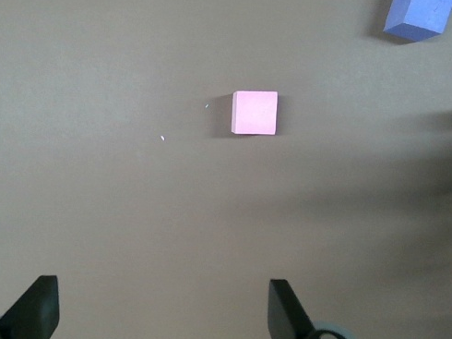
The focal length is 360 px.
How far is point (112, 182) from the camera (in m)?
0.607
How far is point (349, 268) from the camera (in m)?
0.613
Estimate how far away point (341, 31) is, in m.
0.569
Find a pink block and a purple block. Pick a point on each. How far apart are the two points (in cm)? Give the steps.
Pink block: pixel (254, 107), depth: about 52.7 cm
Purple block: pixel (422, 6), depth: about 50.6 cm
Offset across the image: about 27.6 cm
Depth offset = 52.7 - 50.6 = 2.1 cm
Total distance = sqrt(offset across the image^2 + depth offset^2) = sqrt(27.6^2 + 2.1^2) = 27.7 cm
